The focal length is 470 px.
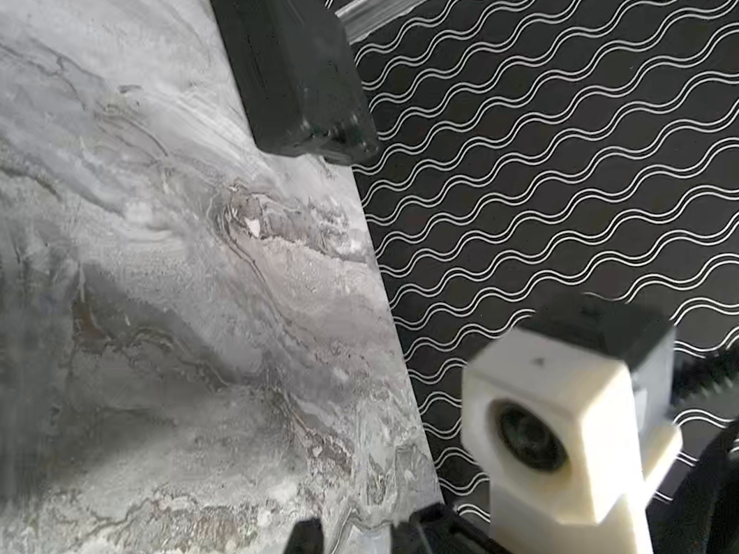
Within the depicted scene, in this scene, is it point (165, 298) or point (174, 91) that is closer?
point (165, 298)

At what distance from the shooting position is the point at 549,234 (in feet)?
2.154

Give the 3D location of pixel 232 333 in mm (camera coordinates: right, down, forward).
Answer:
(-110, 42, 370)

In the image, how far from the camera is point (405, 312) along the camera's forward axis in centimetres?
74.7

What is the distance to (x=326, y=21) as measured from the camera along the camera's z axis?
1.951ft

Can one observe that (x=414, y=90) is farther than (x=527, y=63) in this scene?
Yes

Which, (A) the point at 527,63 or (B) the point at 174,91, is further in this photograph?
(A) the point at 527,63

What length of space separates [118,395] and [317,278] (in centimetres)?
27.9

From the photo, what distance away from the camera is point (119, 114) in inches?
12.88

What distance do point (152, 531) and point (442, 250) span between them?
1.782ft

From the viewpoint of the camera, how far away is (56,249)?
0.844 ft

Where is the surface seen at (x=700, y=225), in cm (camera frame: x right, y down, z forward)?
(40.7, -5.9, 58.5)

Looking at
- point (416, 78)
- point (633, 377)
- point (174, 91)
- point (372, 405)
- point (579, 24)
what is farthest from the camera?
point (416, 78)

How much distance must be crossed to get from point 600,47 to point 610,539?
66.5cm

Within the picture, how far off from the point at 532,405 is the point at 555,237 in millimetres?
597

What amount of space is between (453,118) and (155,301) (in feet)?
1.769

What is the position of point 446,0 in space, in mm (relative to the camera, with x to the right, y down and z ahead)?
(116, -390, 718)

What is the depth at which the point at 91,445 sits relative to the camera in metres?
0.245

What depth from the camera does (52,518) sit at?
21.9cm

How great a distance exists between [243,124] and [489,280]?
0.400 m

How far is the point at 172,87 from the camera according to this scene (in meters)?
0.388

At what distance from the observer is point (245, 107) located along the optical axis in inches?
18.88

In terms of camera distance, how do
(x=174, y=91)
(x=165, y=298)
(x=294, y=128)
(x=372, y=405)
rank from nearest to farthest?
(x=165, y=298)
(x=174, y=91)
(x=294, y=128)
(x=372, y=405)
